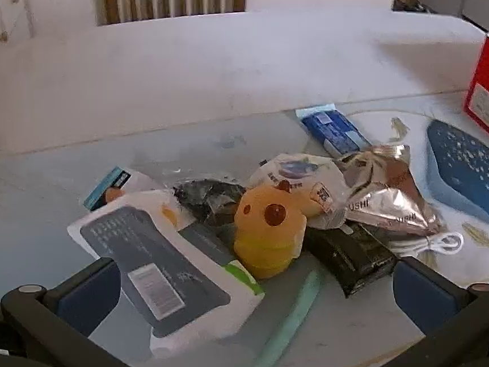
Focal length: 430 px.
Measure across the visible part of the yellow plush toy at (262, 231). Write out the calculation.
Real span ≈ 4.9 cm
Endpoints: (234, 226), (303, 240)
Span in the image = sqrt((303 - 234)^2 + (240 - 226)^2) = 70 px
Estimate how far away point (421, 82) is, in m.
0.563
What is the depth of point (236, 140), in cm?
43.6
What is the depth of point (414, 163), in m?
0.424
